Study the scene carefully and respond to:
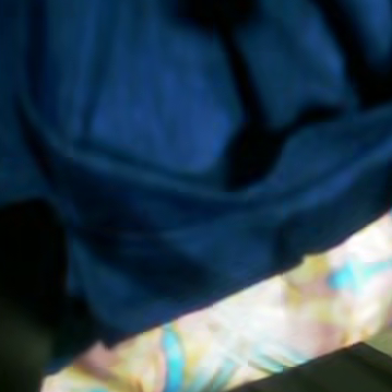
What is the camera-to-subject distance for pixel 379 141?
150mm

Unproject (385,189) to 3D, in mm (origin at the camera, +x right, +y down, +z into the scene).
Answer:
(50, -2, 153)

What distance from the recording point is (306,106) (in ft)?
0.48

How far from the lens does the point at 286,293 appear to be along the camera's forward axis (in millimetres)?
177

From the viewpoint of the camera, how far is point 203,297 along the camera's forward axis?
14.2 cm

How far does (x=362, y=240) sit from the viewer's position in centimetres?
18.4

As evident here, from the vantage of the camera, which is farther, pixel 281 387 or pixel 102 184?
pixel 281 387

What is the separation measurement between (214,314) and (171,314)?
31 mm

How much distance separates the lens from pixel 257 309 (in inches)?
6.86

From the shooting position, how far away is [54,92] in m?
0.13

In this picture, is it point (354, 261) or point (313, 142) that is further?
point (354, 261)

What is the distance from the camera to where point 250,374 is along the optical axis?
176 millimetres

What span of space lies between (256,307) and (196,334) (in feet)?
0.06

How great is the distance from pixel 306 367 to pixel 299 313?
108 mm

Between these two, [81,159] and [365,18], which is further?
[365,18]

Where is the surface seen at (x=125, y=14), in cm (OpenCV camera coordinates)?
(-1.4, -3.8, 13.7)

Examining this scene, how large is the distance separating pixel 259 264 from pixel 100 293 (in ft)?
0.12
